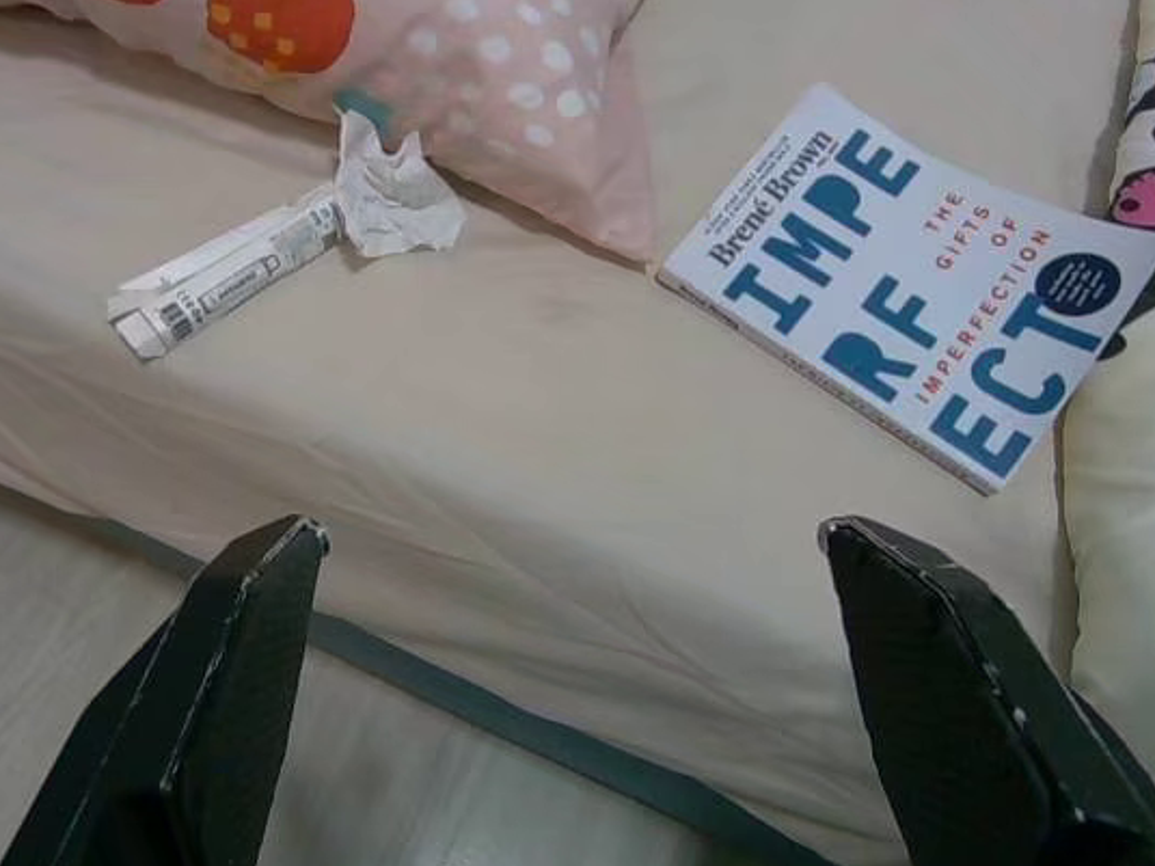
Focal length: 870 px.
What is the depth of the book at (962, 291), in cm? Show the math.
Physical size ≈ 20.1 cm
Opposite edges: (755, 156), (1084, 371)
Apparent size = √((1084 - 755)² + (371 - 156)²) = 393 px
Distance = focal length · physical size / apparent size = 870 · 20.1 / 393 = 44.5 cm
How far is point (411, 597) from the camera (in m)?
0.46
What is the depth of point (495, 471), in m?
0.41
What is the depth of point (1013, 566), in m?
0.41
